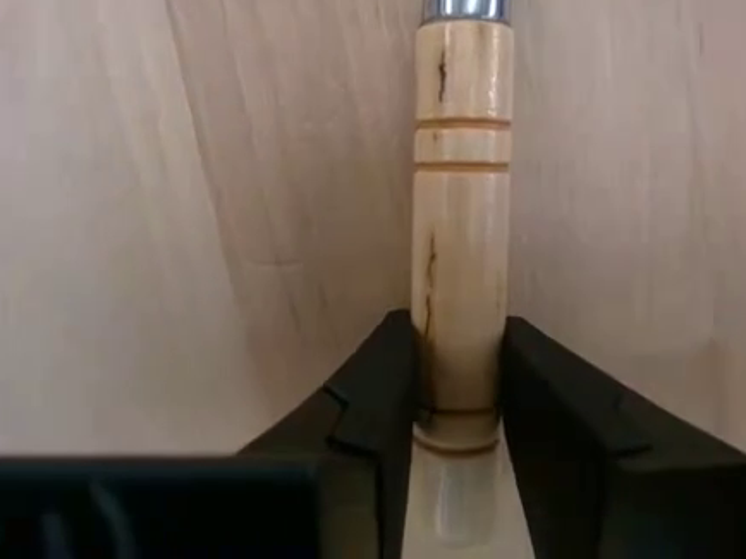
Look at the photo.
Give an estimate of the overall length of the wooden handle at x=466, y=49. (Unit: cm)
~7.1 cm.
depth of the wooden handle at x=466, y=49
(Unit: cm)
~8.9 cm.
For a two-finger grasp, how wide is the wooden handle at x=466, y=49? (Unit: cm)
~1.6 cm.
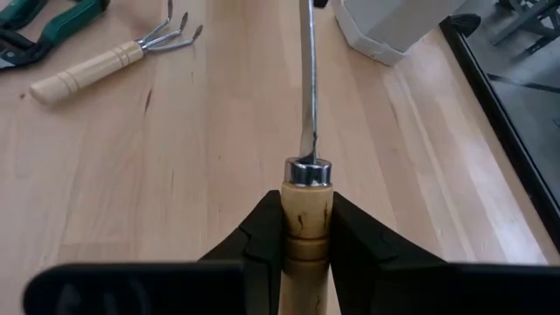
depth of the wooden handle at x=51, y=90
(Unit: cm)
~21.1 cm.
